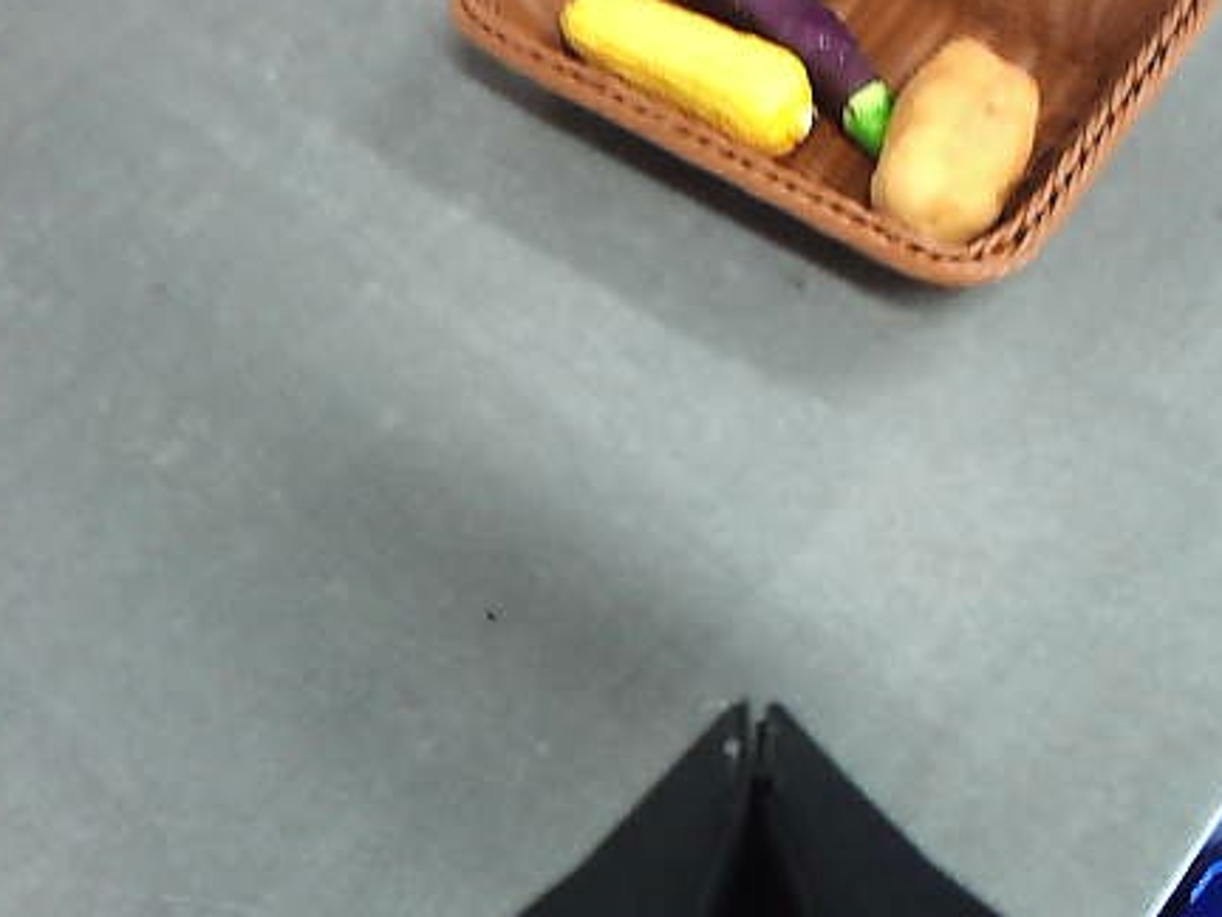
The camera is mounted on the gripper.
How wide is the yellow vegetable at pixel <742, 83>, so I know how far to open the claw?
3.6 cm.
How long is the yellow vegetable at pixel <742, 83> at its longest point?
12.0 cm.
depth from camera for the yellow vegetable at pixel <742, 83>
52.8 cm.
